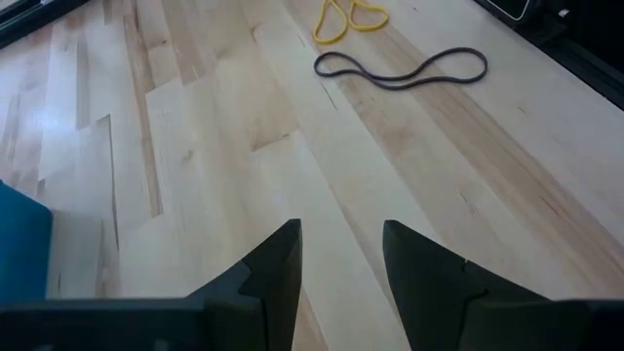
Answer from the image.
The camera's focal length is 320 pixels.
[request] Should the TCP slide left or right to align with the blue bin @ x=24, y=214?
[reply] left
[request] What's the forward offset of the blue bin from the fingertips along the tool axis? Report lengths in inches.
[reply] 5.6 inches
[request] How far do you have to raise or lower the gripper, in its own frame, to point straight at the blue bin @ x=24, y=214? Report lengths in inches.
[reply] down by 2.5 inches
